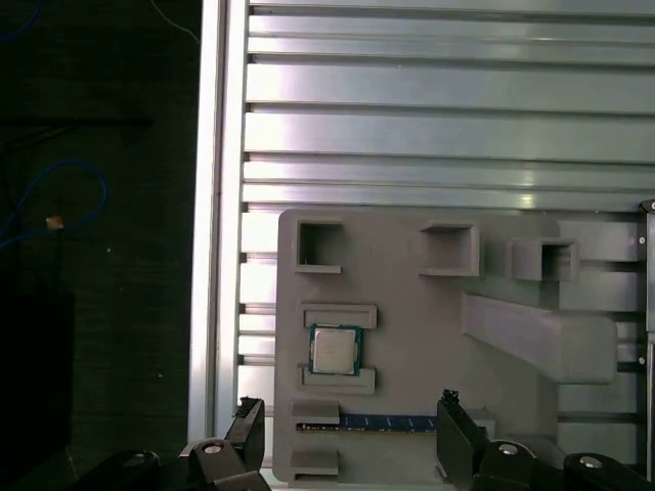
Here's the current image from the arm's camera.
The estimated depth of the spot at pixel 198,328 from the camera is 31.7 cm.
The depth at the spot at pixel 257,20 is 32.5 cm.
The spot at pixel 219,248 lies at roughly 32.1 cm from the camera.
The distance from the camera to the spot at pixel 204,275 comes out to 31.8 cm.
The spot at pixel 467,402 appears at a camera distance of 30.8 cm.
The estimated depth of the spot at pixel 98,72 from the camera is 120.2 cm.
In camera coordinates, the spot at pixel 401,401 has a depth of 30.8 cm.
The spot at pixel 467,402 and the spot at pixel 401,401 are 5.0 cm apart.
